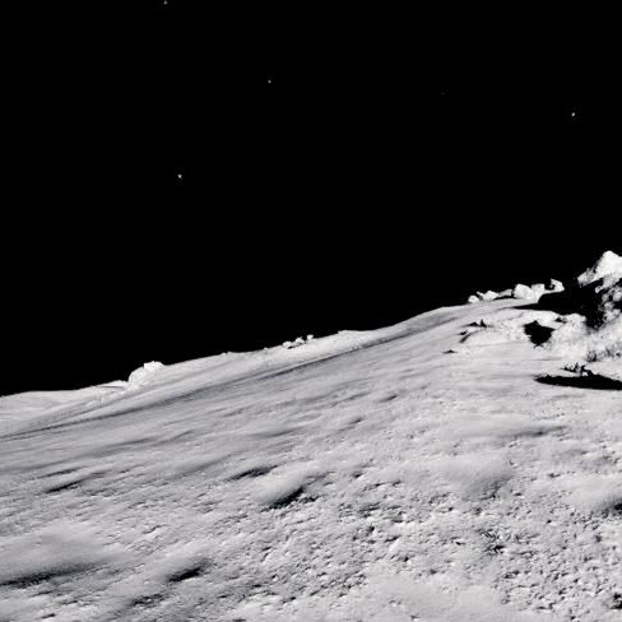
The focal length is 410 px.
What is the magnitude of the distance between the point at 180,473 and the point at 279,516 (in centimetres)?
253

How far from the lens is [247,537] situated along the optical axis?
150 inches

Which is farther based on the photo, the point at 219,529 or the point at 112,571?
the point at 219,529

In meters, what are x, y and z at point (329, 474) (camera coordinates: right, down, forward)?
(0.24, 2.05, 4.89)

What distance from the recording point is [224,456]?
643cm

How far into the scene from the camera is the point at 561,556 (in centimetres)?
289

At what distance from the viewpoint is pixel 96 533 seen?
442 centimetres

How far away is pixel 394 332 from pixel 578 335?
45.5 metres

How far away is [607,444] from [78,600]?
5.78 m

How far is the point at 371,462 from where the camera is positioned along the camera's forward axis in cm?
505

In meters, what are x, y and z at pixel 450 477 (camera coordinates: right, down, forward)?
(1.58, 1.90, 4.40)

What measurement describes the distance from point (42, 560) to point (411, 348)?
12771 mm

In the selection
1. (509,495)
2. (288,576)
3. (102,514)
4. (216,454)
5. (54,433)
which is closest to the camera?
(288,576)

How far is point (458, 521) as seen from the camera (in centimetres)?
355

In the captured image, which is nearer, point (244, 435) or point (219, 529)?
point (219, 529)

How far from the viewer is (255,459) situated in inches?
234

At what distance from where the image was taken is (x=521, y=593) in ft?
8.42

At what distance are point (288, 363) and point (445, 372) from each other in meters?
33.5

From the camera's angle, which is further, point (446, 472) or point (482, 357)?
point (482, 357)

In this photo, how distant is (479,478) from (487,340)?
31.4ft

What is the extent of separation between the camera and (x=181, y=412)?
1184 cm

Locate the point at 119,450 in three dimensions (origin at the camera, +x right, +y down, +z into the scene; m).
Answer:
(-3.93, 2.93, 8.38)

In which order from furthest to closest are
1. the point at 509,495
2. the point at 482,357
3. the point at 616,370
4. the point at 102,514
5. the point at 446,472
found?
the point at 482,357 > the point at 616,370 > the point at 102,514 > the point at 446,472 > the point at 509,495
